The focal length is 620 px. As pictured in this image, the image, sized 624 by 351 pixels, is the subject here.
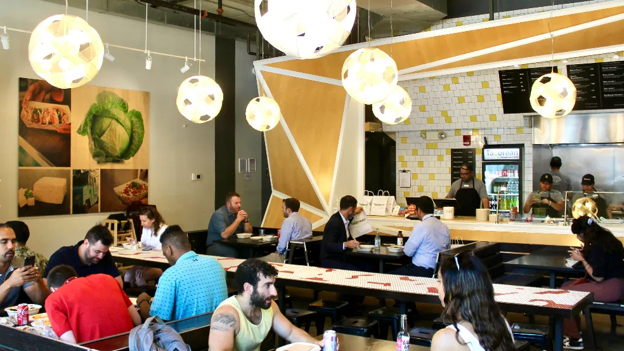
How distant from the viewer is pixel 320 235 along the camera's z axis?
8882mm

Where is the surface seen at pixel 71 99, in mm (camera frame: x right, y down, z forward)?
(-3815, -1199, 9798)

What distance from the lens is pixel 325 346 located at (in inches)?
120

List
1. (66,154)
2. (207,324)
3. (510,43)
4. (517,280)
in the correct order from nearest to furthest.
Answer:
(207,324), (517,280), (510,43), (66,154)

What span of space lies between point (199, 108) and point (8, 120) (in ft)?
14.4

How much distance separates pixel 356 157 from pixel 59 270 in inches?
275

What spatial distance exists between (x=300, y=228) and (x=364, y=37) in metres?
4.71

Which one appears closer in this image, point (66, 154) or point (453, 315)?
point (453, 315)

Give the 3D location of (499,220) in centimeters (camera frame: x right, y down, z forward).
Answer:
(260, 63, 869)

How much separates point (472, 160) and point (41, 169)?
285 inches

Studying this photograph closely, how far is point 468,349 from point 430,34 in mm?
6996

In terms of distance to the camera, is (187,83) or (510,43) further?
(510,43)

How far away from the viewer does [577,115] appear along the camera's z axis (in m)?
10.1

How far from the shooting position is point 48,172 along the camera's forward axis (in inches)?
375

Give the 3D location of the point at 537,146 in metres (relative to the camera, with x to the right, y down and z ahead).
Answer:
(3.74, -0.48, 10.42)

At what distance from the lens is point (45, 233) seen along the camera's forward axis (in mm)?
9445

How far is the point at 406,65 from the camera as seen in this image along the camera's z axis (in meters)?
9.23

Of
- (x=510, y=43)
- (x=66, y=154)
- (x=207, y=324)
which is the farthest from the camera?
(x=66, y=154)

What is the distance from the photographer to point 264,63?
10.5 meters

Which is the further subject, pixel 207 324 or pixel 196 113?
pixel 196 113

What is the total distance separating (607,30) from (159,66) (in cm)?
733

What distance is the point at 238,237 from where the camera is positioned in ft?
27.3

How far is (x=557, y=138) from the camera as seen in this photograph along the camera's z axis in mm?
10221
